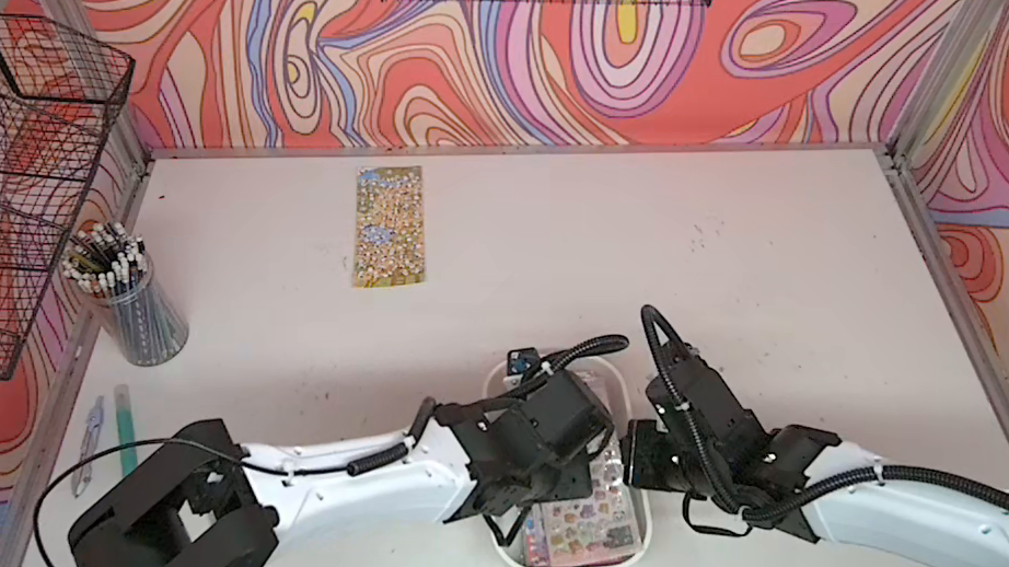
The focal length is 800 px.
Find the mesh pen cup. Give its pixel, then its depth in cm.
(157, 333), 96.6 cm
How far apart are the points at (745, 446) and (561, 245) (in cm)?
47.9
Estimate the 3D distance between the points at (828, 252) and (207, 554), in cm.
93.4
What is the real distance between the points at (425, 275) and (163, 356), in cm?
34.2
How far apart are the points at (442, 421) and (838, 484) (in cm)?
29.3
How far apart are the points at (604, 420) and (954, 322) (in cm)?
63.1
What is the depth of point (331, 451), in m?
0.53
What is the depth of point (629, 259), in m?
1.10
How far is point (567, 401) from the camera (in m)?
0.66
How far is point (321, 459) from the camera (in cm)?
51.7
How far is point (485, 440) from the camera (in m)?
0.62
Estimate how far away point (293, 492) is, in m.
0.48
